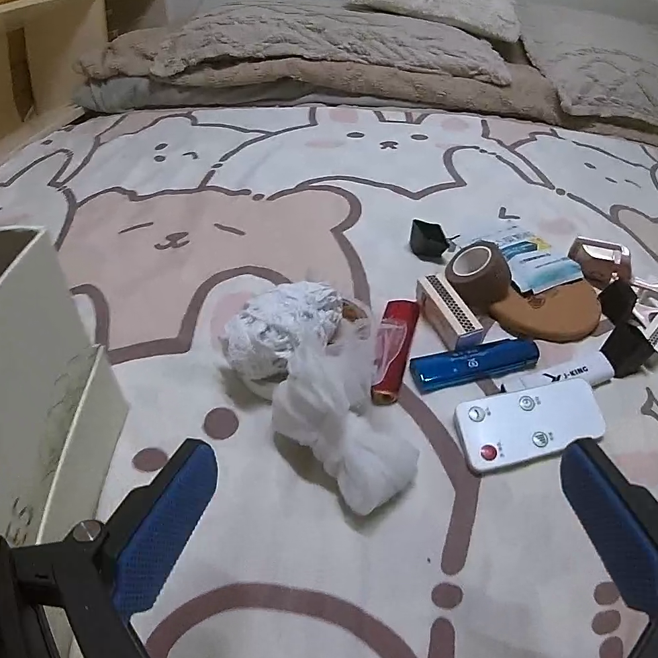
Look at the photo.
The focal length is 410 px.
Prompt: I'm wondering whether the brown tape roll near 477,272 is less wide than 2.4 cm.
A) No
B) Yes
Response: A

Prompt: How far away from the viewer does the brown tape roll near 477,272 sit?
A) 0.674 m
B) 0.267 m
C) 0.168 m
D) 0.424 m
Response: B

